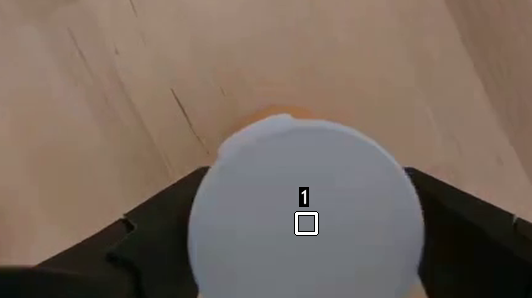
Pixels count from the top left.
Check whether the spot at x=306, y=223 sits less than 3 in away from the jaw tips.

Yes

